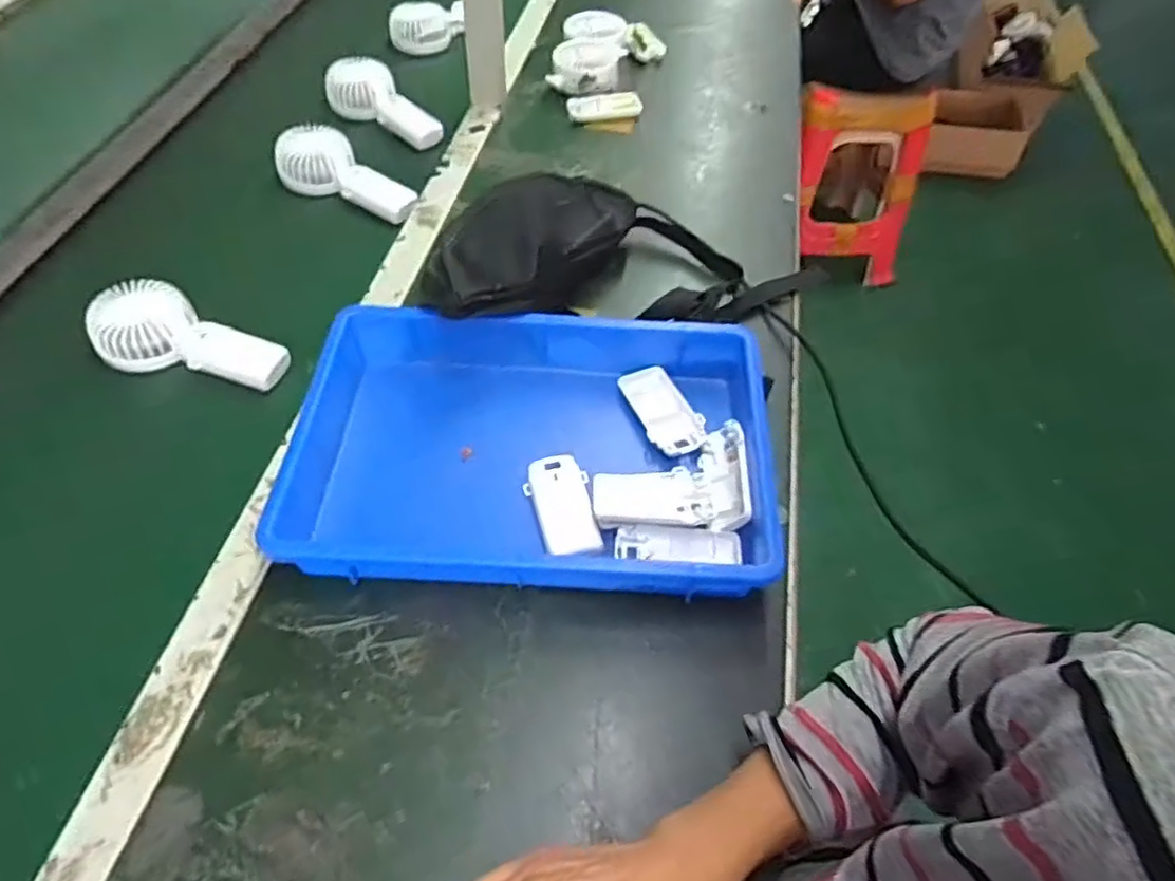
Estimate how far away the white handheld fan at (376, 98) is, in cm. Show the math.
Endpoints: (324, 75), (443, 126)
Actual size: about 16.7 cm
Size in the image = sqrt((443 - 324)^2 + (126 - 75)^2) = 129 px
Focal length: about 700 px
Distance = focal length * actual size / size in the image = 700 * 16.7 / 129 = 90.6 cm
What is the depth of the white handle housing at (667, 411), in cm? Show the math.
Endpoints: (630, 372), (694, 451)
Actual size: about 8.9 cm
Size in the image = sqrt((694 - 630)^2 + (451 - 372)^2) = 102 px
Distance = focal length * actual size / size in the image = 700 * 8.9 / 102 = 61.1 cm
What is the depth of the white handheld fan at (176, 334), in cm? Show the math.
Endpoints: (84, 322), (289, 351)
Actual size: about 19.0 cm
Size in the image = sqrt((289 - 84)^2 + (351 - 322)^2) = 207 px
Distance = focal length * actual size / size in the image = 700 * 19.0 / 207 = 64.3 cm
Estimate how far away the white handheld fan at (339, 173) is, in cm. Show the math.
Endpoints: (273, 147), (417, 194)
Actual size: about 17.7 cm
Size in the image = sqrt((417 - 273)^2 + (194 - 147)^2) = 151 px
Distance = focal length * actual size / size in the image = 700 * 17.7 / 151 = 82.1 cm
